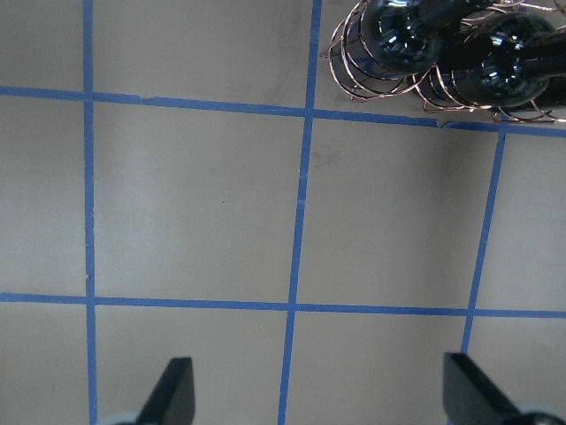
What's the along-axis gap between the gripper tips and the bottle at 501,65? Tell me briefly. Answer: 6.8 inches.
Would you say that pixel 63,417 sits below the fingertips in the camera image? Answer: Yes.
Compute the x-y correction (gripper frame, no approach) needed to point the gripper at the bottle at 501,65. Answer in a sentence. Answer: The gripper should go 6.0 inches to the right and 6.0 inches up.
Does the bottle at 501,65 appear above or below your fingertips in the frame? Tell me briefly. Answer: In the frame, the bottle at 501,65 is above the fingertips.
